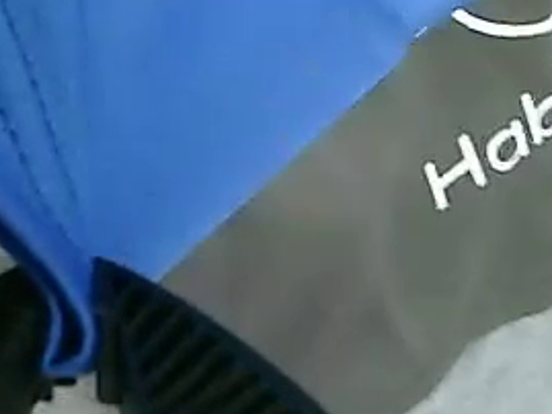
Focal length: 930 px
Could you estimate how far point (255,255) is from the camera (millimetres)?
234 millimeters

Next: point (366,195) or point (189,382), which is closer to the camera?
point (189,382)

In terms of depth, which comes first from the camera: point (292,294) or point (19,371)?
point (19,371)

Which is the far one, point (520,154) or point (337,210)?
point (520,154)

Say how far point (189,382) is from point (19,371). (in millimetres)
22 millimeters

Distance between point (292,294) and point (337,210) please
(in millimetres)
25 millimeters

